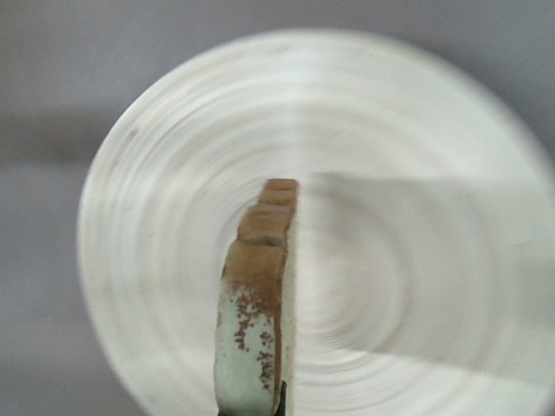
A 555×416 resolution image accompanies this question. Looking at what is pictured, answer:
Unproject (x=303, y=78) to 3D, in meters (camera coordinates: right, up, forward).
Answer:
(0.014, 0.068, 0.249)

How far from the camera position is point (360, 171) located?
26.5 centimetres

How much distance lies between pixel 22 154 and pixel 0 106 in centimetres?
3.8

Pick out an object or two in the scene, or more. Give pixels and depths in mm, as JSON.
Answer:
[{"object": "plate", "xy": [439, 249], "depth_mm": 262}, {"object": "toast", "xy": [254, 294], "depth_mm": 118}]

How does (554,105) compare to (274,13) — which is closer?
(554,105)

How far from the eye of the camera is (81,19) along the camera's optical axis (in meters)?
0.32

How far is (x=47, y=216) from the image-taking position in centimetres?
37.2

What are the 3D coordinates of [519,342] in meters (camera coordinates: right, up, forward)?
(0.137, -0.076, 0.253)

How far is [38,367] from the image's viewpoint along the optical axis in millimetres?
415

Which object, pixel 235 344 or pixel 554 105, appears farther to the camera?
pixel 554 105

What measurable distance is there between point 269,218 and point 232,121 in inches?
5.22

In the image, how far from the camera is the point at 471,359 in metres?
0.27

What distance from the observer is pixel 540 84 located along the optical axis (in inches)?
9.64

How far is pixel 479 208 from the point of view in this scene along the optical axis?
0.793 ft

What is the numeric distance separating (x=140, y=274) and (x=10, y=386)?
236 millimetres

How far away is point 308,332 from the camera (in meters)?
0.31

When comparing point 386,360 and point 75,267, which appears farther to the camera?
point 75,267

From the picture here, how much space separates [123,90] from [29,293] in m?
0.21
